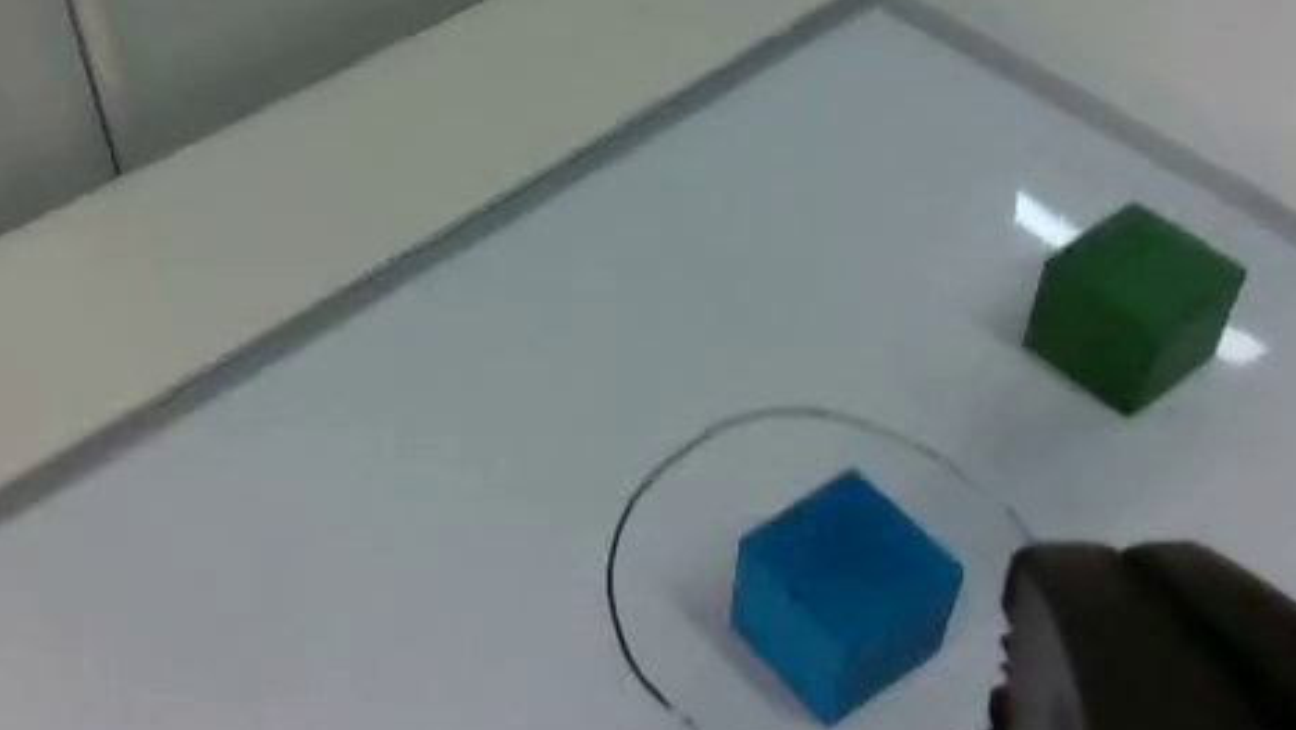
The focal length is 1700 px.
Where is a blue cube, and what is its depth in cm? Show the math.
Location: (847, 595)
Edge pixels: (771, 516), (912, 667)
Span in the image = sqrt((912 - 771)**2 + (667 - 516)**2) = 207 px
Real span ~ 6.5 cm
Depth = focal length * real span / span in the image = 1700 * 6.5 / 207 = 53.4 cm
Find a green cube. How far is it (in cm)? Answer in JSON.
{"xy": [1133, 303], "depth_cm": 59.3}
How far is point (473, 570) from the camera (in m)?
0.59
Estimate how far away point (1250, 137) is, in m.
0.73
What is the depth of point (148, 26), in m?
0.78
